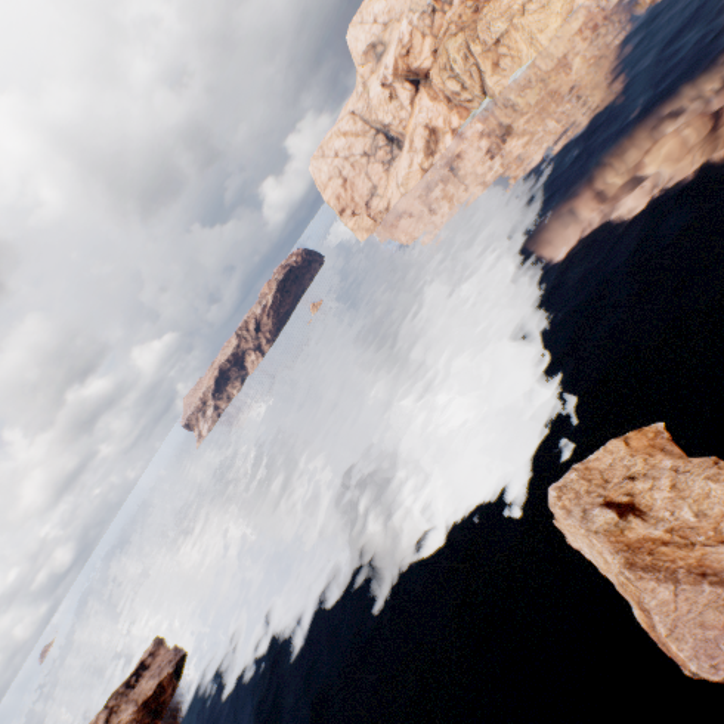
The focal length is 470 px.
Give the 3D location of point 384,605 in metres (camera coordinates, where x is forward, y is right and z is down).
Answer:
(40.37, 2.00, 21.57)

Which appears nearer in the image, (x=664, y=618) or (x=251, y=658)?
(x=664, y=618)

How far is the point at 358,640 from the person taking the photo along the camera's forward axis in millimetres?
40266

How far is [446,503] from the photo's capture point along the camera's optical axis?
42.3m

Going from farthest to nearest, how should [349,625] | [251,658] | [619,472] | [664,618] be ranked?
[251,658] > [349,625] > [619,472] > [664,618]

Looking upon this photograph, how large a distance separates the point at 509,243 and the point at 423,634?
48.9 m

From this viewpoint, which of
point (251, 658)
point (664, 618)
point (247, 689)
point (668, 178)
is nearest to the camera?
point (664, 618)

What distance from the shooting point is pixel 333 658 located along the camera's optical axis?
41487 millimetres

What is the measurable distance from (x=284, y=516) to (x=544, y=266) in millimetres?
50208

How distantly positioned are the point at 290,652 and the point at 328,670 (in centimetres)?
863

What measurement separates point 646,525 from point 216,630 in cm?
6384

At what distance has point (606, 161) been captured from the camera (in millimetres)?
56756

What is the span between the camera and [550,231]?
5761 cm

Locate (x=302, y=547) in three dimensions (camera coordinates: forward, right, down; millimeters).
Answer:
(60376, -7977, 24717)

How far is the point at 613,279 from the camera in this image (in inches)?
1692

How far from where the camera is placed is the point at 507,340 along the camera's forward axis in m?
50.7

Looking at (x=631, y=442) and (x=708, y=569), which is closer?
(x=708, y=569)

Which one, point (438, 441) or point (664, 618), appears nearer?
point (664, 618)

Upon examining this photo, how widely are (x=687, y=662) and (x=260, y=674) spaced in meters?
44.2

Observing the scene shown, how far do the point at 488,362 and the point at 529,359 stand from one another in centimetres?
602

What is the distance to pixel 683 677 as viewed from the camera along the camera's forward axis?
70.3ft

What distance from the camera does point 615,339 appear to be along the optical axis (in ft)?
126

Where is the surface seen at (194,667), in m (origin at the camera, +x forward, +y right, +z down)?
(65.51, -25.13, 45.85)
